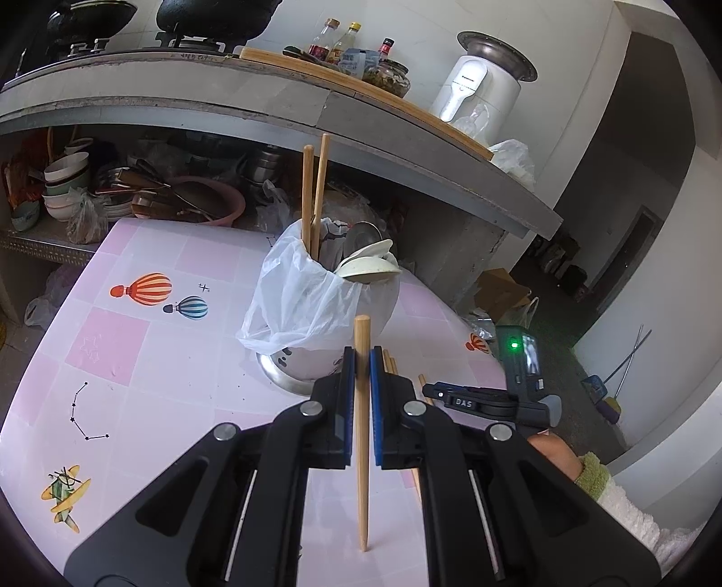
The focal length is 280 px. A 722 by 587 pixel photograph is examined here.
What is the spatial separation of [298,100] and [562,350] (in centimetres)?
262.3

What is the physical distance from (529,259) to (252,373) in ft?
14.48

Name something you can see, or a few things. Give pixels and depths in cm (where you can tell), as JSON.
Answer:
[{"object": "chopstick", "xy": [363, 433]}, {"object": "holder", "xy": [324, 288], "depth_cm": 21.5}]

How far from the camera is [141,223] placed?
359 millimetres

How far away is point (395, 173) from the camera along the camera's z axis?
0.43 m

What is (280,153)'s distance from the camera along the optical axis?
0.73 m

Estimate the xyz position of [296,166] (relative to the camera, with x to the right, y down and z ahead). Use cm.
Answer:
(-20.1, -36.4, 76.4)

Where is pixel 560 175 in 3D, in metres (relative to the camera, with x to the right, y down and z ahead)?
(1.060, -0.598, 1.123)

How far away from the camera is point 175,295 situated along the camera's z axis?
1.028 ft

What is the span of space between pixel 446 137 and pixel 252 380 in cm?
42.8

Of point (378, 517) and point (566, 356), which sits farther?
point (566, 356)

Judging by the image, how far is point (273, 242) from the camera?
48.1 cm

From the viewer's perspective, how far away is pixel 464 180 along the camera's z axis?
0.42 meters

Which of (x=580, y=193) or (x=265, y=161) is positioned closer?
(x=265, y=161)

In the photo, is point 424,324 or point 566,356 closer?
point 424,324

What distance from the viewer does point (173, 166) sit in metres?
0.56

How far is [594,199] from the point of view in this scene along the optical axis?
3196 mm

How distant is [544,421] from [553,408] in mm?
19
